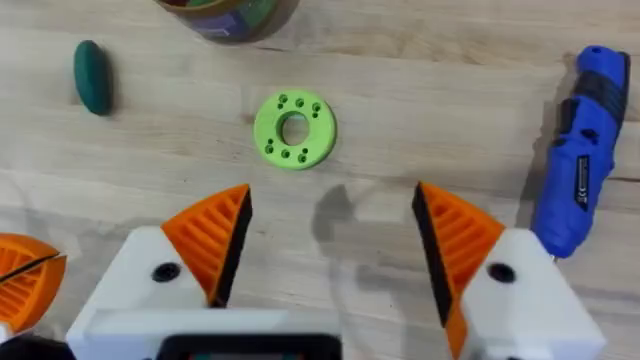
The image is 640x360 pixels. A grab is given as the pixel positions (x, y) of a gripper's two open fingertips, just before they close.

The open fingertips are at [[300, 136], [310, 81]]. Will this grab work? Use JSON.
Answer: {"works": true}

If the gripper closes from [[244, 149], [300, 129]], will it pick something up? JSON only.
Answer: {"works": true}

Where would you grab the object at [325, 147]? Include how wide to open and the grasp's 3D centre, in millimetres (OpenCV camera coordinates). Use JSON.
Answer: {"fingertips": [[299, 129], [328, 94]], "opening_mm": 51, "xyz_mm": [-12, -71, 411]}

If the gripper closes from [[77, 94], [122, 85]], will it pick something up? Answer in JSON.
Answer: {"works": true}

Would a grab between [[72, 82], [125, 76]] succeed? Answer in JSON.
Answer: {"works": true}

